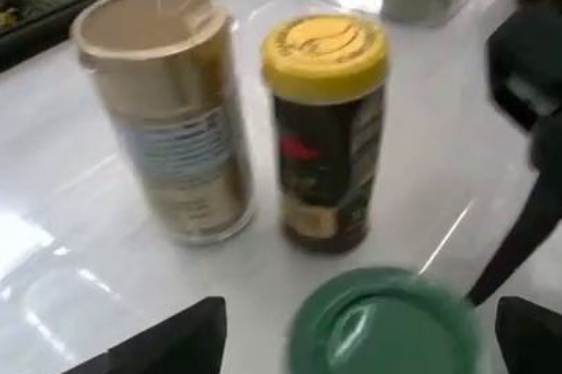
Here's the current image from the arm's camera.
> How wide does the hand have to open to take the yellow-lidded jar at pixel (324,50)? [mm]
44 millimeters.
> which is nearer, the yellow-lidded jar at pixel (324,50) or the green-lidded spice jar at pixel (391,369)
The green-lidded spice jar.
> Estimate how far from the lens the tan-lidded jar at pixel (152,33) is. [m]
0.163 meters.
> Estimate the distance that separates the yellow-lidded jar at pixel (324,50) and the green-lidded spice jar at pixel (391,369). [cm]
11.6 centimeters.
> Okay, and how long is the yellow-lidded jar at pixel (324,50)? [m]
0.111 meters.
